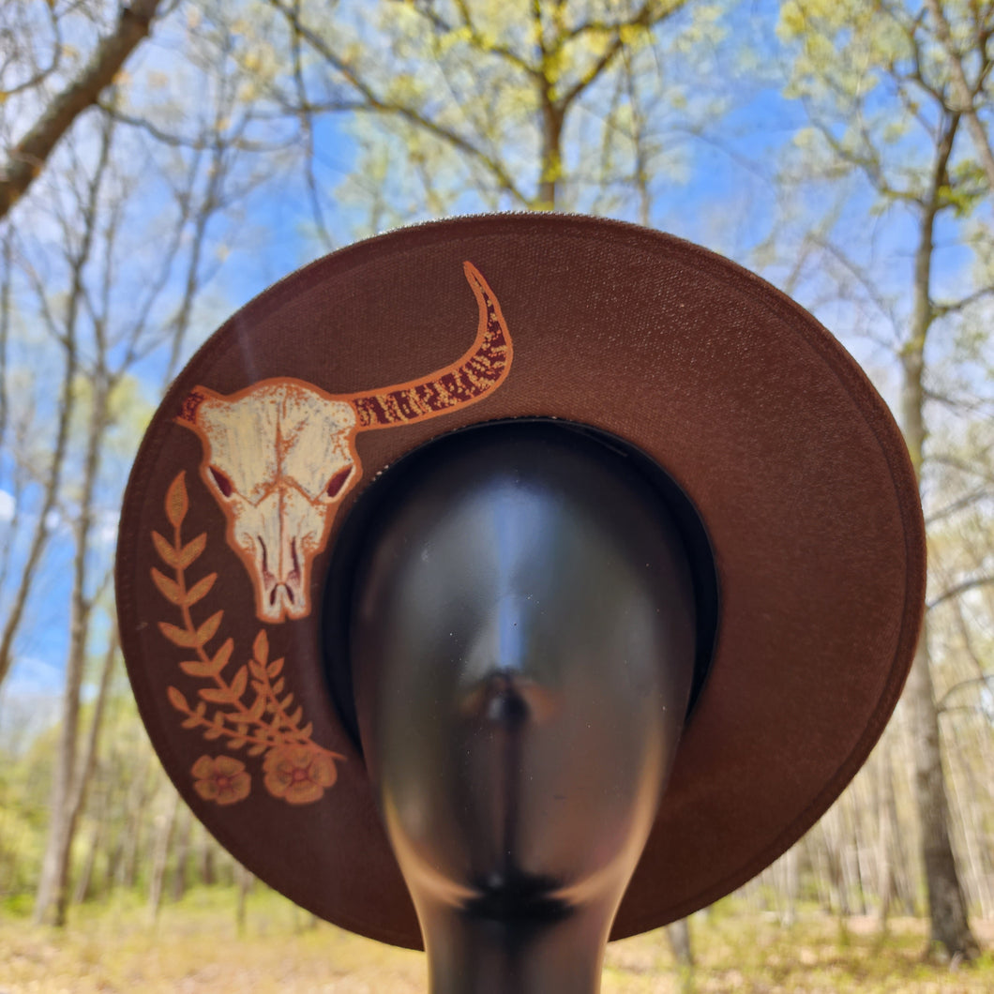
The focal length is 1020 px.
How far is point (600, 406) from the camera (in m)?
0.452
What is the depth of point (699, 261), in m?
0.419
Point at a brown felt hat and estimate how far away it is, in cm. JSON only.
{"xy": [481, 364], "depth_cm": 44.1}
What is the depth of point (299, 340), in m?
0.437
